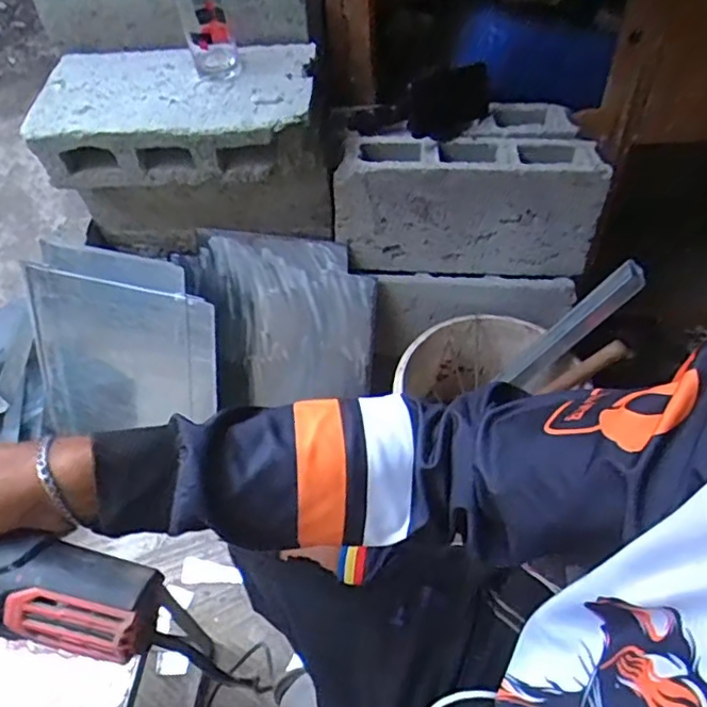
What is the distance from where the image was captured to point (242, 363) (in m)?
1.148

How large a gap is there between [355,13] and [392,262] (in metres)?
0.380

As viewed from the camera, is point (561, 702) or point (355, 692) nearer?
point (561, 702)

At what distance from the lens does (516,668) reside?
436mm

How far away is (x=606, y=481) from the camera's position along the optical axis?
0.958 feet

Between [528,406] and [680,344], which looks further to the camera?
[680,344]

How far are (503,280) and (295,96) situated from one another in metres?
0.461

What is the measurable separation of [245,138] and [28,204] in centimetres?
142.4

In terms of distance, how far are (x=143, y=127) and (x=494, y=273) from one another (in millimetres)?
595

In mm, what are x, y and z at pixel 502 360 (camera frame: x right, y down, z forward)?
(277, 13, 1137)

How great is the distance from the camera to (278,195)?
0.982 metres

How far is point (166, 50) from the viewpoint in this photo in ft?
2.958

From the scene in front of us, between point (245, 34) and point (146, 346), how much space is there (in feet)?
1.789

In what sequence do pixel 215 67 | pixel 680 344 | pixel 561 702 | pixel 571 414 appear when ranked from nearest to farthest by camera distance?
pixel 571 414 < pixel 561 702 < pixel 215 67 < pixel 680 344

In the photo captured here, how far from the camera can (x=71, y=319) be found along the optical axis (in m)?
1.108

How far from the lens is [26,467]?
32.7 centimetres

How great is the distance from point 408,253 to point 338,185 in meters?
0.175

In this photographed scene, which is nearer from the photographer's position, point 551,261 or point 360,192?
point 360,192

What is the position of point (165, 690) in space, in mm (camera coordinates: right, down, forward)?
(-312, 559, 1013)

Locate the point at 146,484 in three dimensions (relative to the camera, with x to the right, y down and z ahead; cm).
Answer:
(-11.7, 7.4, 34.5)

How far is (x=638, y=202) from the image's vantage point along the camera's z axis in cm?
128.9

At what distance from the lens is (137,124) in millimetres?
820

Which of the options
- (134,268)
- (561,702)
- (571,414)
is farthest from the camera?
(134,268)
